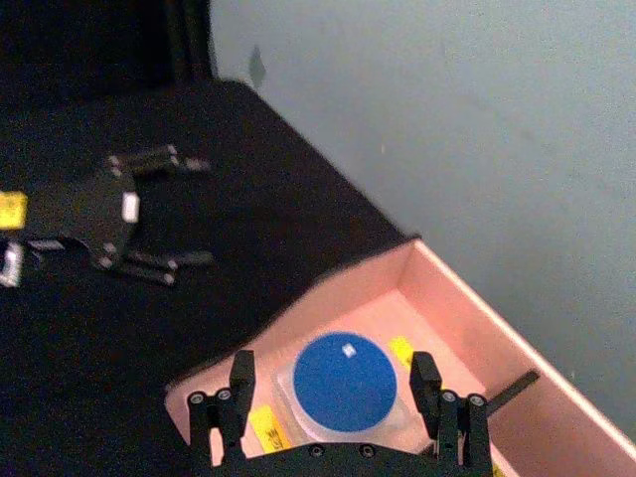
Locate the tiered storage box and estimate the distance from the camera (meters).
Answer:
(467, 318), 0.248 meters

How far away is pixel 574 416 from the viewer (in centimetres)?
20.1

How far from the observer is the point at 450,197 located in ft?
1.294

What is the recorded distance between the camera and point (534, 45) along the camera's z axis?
275 millimetres

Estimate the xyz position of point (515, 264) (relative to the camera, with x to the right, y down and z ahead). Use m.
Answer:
(0.182, 0.024, 0.354)

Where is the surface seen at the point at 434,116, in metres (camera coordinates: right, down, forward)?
(0.115, -0.118, 0.376)

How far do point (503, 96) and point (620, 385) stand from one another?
0.808ft

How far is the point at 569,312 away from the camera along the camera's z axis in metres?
0.323

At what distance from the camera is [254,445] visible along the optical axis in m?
0.222

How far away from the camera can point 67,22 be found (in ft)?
2.208

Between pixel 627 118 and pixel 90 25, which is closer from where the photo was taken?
pixel 627 118

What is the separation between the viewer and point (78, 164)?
0.526 meters

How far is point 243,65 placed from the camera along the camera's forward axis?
72.4 centimetres

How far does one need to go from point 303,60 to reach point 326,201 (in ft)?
0.674

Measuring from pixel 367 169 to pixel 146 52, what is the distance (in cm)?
56.1

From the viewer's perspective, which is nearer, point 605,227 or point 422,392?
point 422,392

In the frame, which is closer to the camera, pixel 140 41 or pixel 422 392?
pixel 422 392

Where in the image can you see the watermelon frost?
[346, 383]

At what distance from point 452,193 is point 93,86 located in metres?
0.720
